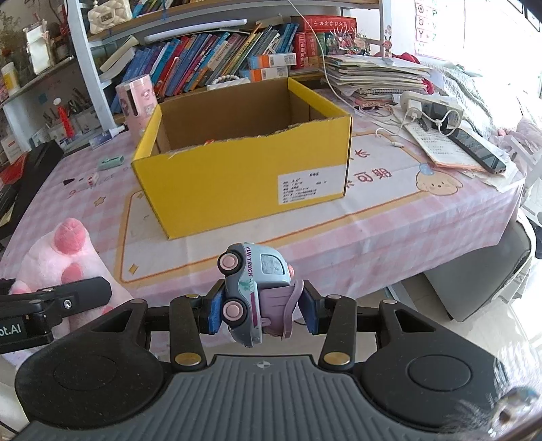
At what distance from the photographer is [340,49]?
2.170 ft

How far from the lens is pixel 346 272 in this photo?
12.60 inches

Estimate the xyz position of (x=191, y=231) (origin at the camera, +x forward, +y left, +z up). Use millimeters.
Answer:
(309, 86, -7)

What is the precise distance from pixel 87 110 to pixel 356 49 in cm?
98.2

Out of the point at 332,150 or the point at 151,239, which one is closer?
the point at 332,150

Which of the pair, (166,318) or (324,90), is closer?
(166,318)

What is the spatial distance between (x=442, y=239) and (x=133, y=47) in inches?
35.51

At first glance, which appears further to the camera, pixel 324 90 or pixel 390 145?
pixel 324 90

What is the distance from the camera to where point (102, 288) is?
0.426ft

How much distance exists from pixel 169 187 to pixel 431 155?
1.439ft

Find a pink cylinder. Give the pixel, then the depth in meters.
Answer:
(137, 98), 0.449 meters

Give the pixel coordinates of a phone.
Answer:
(478, 149)

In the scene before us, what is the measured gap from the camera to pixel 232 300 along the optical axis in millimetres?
114

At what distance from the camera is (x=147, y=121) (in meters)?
0.493

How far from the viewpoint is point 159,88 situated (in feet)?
2.221

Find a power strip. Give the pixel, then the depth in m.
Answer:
(430, 105), 0.463 m

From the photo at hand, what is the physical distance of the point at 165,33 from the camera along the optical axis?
535 millimetres

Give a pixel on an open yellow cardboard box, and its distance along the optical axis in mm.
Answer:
(237, 176), 269 mm

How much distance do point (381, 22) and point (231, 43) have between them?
516 millimetres

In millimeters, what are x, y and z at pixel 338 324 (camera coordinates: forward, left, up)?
(73, -25, -31)

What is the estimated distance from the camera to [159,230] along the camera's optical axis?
0.329 m
